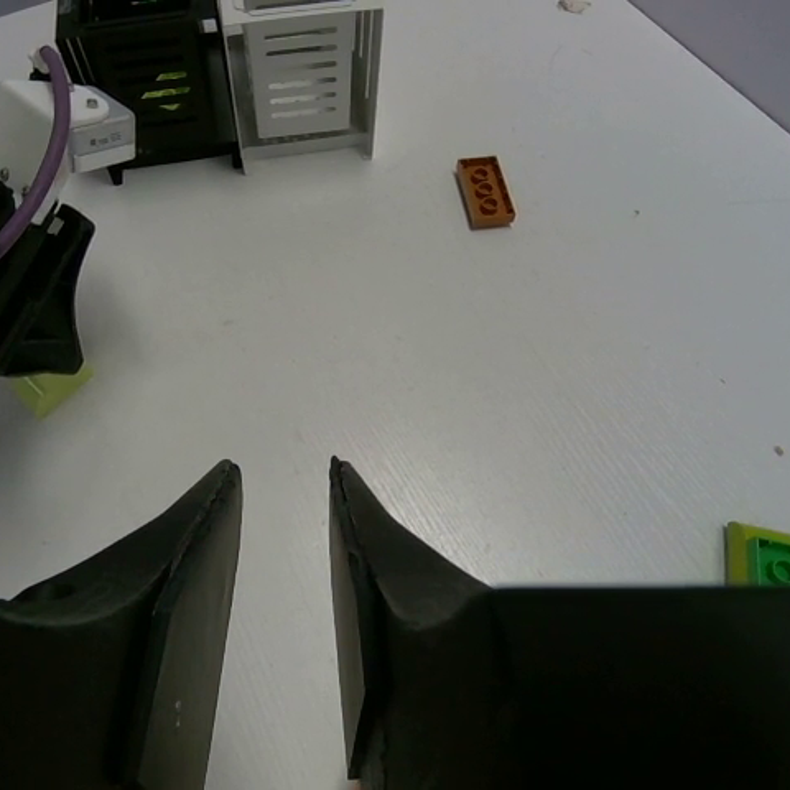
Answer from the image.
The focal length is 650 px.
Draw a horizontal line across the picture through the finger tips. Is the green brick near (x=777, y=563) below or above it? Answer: below
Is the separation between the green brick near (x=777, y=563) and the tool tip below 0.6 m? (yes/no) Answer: yes
